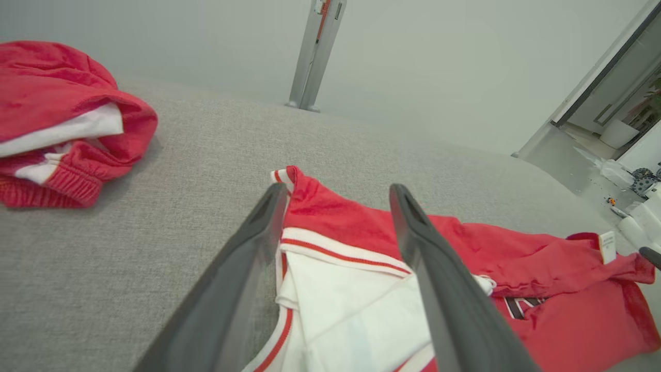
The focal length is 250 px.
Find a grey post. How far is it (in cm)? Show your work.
Pixel: (315, 51)
Endpoints: (300, 49), (329, 55)
Size in the image = √((329 - 300)² + (55 - 49)²) = 30 px
Physical size ≈ 7.5 cm
Distance = focal length · physical size / size in the image = 250 · 7.5 / 30 = 62.5 cm
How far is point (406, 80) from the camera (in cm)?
74.2
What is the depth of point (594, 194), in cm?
206.9
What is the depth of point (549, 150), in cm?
267.4
